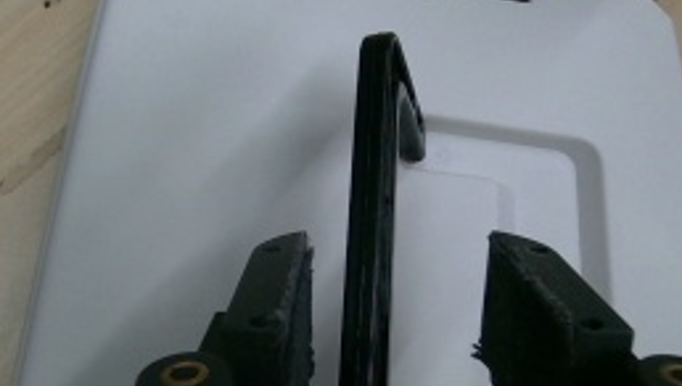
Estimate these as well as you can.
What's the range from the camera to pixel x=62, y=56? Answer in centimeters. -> 17.9 cm
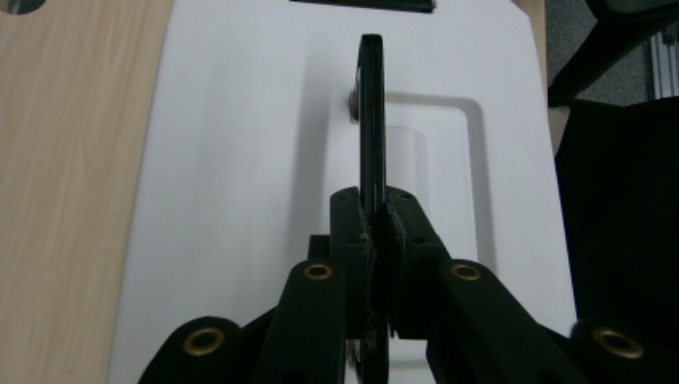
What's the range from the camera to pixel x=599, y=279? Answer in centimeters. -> 33.8 cm
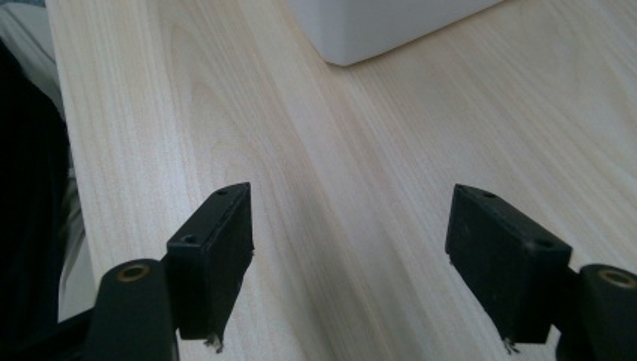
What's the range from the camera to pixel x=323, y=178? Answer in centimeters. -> 15.1 cm
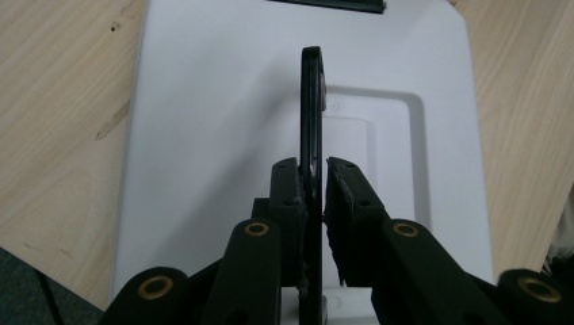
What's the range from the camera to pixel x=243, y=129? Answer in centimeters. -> 14.1 cm
